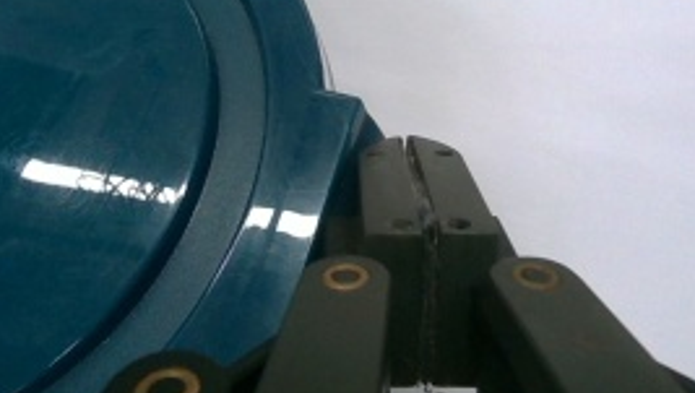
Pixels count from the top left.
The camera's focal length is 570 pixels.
Seen from the camera, point (396,245) lies at a depth of 7.9 cm.
The distance between the lens and point (529,173) is 16.4 cm.
From the lens, point (334,284) is about 7.1 cm away.
